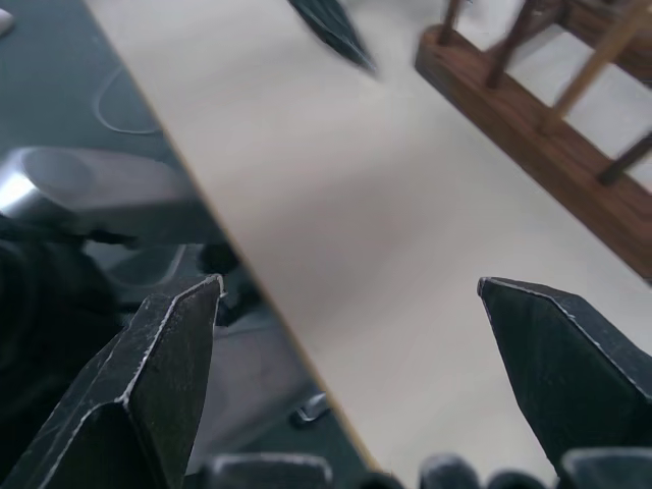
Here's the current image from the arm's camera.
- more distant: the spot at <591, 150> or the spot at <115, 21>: The spot at <115, 21>
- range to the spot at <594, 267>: 20 centimeters
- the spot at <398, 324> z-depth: 19 centimeters
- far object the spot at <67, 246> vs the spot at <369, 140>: The spot at <67, 246>
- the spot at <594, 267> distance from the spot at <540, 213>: 4 centimeters
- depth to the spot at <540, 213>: 21 centimeters
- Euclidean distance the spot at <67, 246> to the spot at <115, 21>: 19 centimeters
